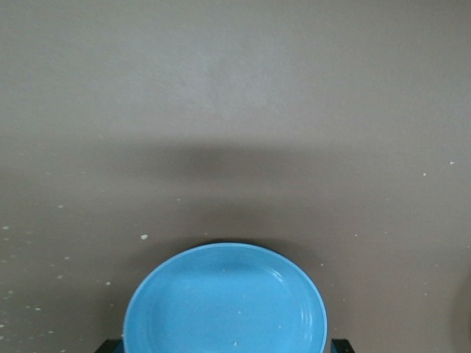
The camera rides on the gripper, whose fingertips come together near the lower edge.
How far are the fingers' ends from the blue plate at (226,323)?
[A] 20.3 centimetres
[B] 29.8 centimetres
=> A
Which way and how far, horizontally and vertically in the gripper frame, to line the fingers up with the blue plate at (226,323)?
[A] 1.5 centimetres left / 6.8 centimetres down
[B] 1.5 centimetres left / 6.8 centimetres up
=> A
